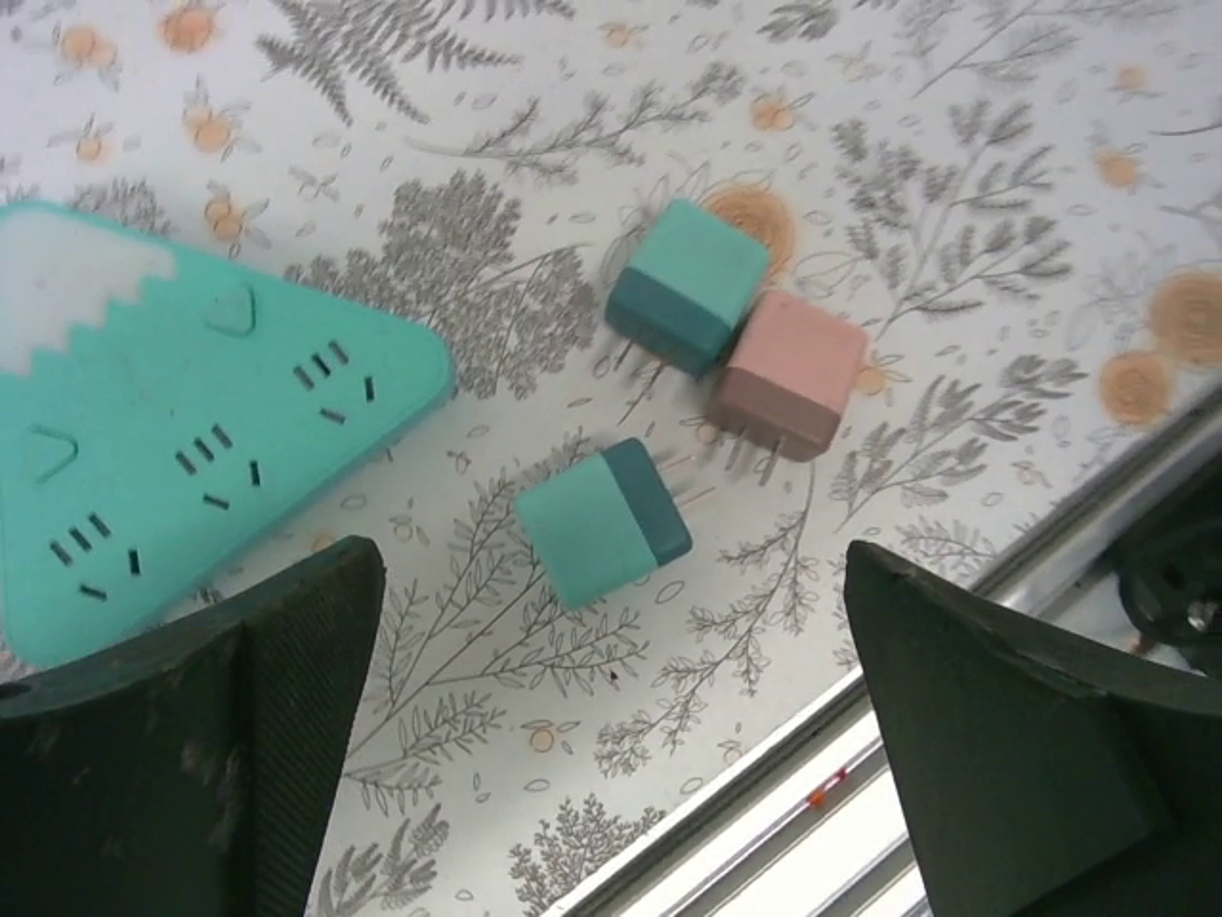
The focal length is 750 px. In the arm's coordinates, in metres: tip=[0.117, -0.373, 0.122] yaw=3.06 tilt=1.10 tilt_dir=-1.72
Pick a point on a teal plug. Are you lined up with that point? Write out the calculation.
Teal plug: pixel (684, 291)
Spot straight below the gripper: (581, 581)
Gap right in the picture ≈ 0.033 m
Gap up in the picture ≈ 0.093 m
Picture right, in the arm's axes = (cos(yaw), sin(yaw)) = (cos(3.06), sin(3.06)) = (-0.997, 0.082)
Picture up, in the arm's axes = (-sin(yaw), cos(yaw)) = (-0.082, -0.997)
Move = gap right × picture right + gap up × picture up = 0.033 × (-0.997, 0.082) + 0.093 × (-0.082, -0.997) = (-0.041, -0.090) m
Target = tip + move = (0.117, -0.373) + (-0.041, -0.090) = (0.076, -0.463) m
Distance to move = √((-0.041)² + (-0.090)²) = 0.099 m
Lined up (within 0.02 m)? 0.099 ≥ 0.02, so no
